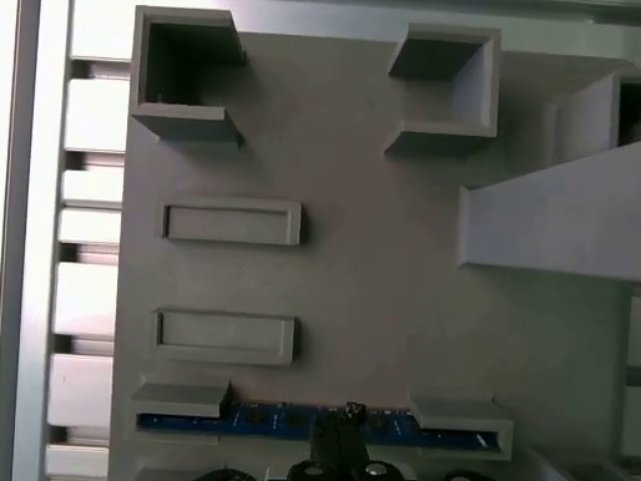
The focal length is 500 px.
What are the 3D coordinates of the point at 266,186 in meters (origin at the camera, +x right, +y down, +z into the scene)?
(-0.023, -0.022, 0.205)

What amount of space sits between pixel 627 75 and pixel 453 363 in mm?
125

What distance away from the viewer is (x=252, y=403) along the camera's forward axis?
203 millimetres

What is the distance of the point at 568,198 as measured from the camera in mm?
122

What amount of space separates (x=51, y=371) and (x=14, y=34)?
14.7 centimetres

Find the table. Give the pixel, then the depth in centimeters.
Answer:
(96,135), 20.9 centimeters

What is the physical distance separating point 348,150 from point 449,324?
0.08m

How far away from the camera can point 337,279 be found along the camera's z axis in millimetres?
206

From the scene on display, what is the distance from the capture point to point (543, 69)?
210mm

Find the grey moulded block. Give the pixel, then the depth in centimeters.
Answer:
[346, 273], 20.6 centimeters

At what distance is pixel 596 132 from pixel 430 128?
6.2 cm

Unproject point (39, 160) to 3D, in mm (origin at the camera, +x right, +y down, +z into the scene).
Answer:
(-121, -35, 208)

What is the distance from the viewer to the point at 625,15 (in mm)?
219

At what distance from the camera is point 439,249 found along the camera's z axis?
0.21m

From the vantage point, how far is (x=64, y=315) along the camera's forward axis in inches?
8.21

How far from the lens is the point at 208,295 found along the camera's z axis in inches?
8.02
